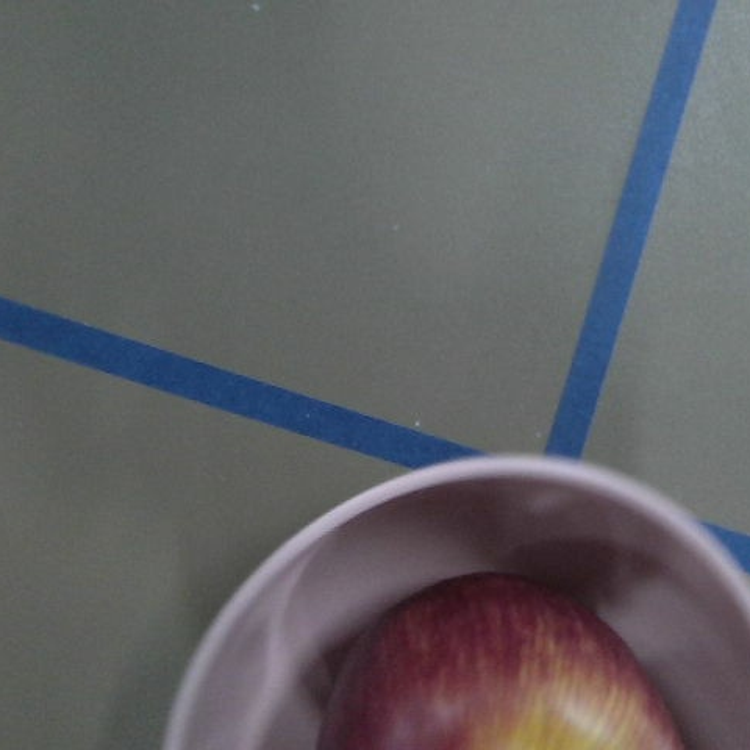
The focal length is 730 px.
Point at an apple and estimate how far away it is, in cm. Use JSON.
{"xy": [486, 663], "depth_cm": 13.9}
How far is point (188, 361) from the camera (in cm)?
18.6
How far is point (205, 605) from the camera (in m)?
0.188
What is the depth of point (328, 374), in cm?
18.9
